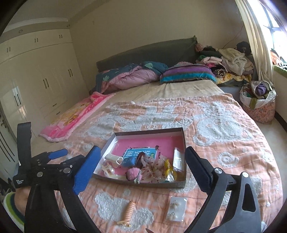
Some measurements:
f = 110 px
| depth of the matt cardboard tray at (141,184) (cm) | 24.4 |
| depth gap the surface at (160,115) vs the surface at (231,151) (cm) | 33.9 |
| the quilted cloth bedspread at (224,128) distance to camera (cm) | 35.8 |
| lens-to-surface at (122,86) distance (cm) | 137.7 |
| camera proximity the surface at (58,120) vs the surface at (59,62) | surface at (58,120) |
